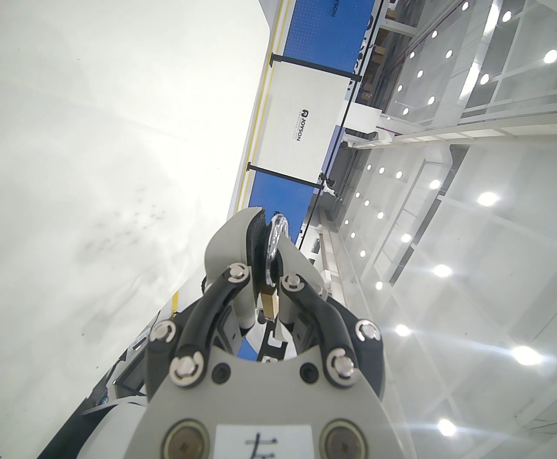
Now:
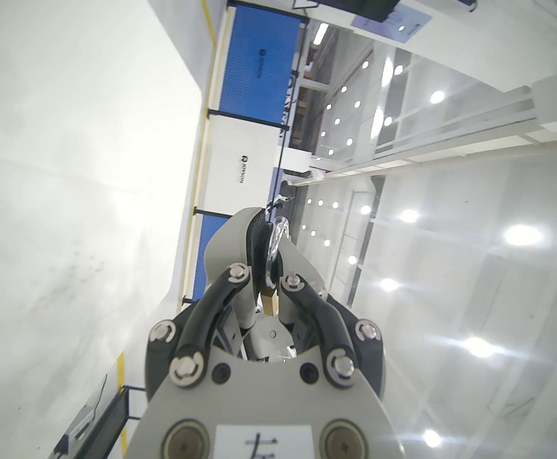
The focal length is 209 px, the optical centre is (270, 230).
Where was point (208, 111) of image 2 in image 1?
[271, 57]
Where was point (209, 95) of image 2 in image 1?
[274, 38]
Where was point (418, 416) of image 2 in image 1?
[436, 406]
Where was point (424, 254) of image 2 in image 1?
[494, 245]
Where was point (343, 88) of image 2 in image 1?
[434, 33]
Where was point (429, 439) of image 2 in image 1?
[444, 428]
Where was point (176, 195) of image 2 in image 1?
[232, 149]
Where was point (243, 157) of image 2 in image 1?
[304, 111]
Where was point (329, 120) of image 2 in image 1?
[410, 71]
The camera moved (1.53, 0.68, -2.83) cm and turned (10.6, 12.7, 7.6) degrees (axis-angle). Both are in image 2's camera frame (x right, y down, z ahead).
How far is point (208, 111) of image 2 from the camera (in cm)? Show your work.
Match in image 1: (271, 57)
Lens distortion: too large to triangulate
Depth by eye ≈ 287.7 cm
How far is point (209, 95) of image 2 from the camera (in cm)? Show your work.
Match in image 1: (274, 38)
Lens distortion: too large to triangulate
Depth by eye ≈ 279.6 cm
